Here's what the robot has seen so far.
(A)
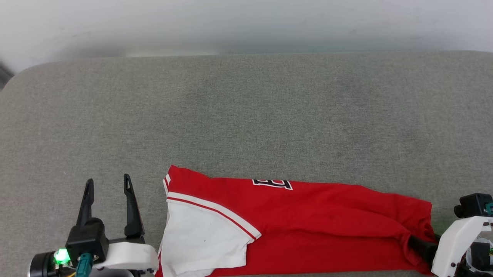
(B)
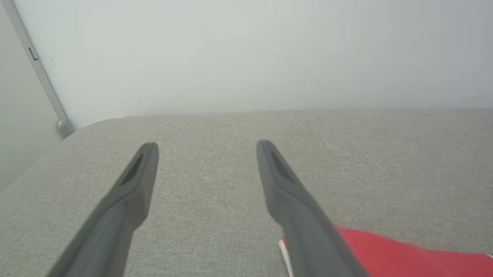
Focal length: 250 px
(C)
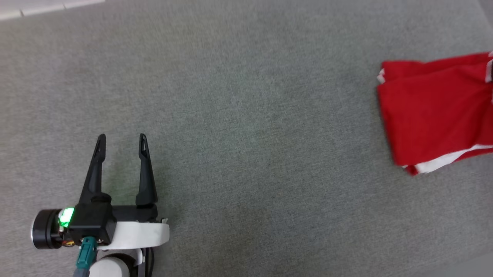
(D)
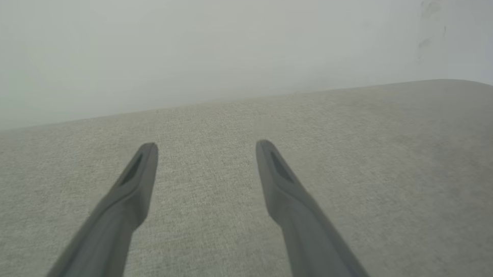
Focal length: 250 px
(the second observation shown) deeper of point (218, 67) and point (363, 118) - point (218, 67)
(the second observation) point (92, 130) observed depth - 0.452m
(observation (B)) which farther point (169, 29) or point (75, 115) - point (75, 115)
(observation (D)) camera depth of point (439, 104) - 0.378m
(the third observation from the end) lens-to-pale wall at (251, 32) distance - 0.569m
